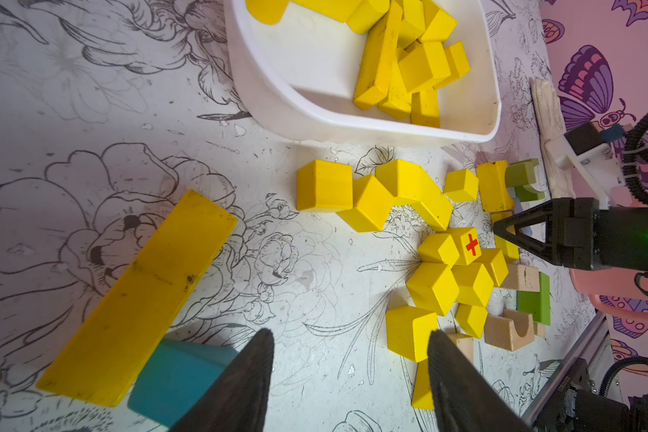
<question>Measuring distance in pixels from the image's bottom edge, which of the teal block located at (177, 374) or the long yellow bar located at (138, 291) is closer?</question>
<answer>the teal block</answer>
<question>With scissors working up from the picture's bottom, which of the long yellow bar located at (138, 291) or the teal block located at (177, 374) do they reach first?</question>
<answer>the teal block</answer>
